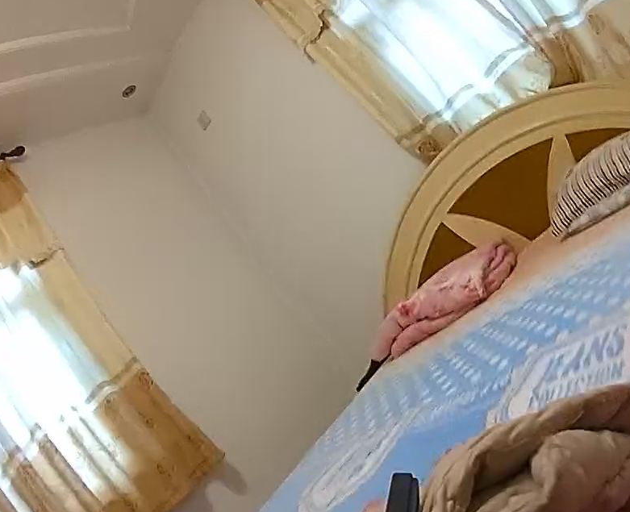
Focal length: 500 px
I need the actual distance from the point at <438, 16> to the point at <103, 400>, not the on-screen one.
Approx. 215 cm
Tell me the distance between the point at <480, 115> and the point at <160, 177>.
Approx. 191 cm
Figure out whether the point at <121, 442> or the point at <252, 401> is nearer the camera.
The point at <121, 442>
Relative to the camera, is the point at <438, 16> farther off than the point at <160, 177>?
No
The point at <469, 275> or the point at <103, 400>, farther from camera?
The point at <103, 400>
